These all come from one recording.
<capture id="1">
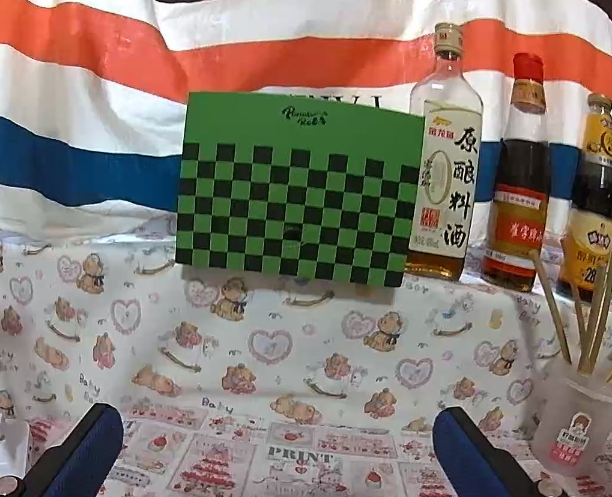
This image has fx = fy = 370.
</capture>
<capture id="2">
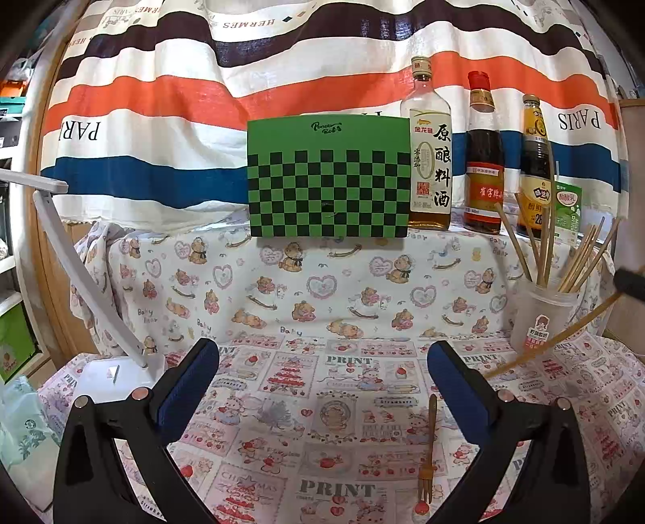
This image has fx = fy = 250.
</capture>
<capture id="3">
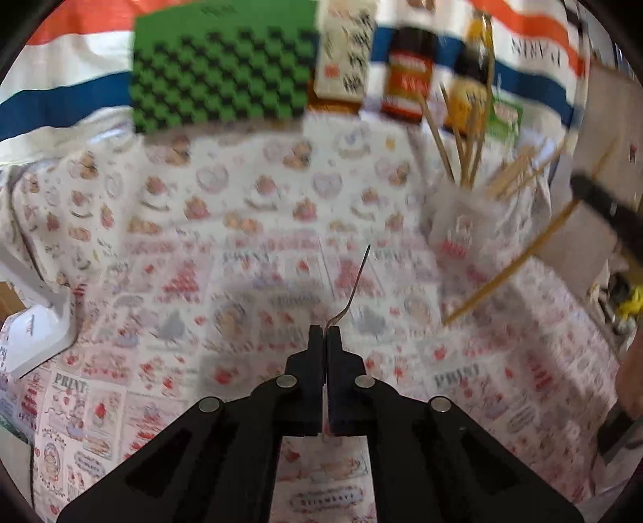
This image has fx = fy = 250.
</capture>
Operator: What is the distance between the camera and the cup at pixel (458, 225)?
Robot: 26.3 centimetres
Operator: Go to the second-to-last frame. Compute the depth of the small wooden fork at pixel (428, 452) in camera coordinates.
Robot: 14.7 centimetres
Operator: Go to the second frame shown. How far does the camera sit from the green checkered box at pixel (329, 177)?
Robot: 24.0 centimetres
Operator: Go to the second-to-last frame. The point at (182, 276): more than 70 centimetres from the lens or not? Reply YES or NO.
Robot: NO
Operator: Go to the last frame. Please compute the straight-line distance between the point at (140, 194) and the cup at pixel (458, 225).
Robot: 37.9 centimetres
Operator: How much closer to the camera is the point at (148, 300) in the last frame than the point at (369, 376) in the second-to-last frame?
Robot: 5.3 centimetres
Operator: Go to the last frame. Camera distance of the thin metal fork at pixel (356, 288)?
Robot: 24.3 centimetres
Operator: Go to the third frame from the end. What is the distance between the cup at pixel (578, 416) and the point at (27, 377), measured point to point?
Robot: 55.7 centimetres
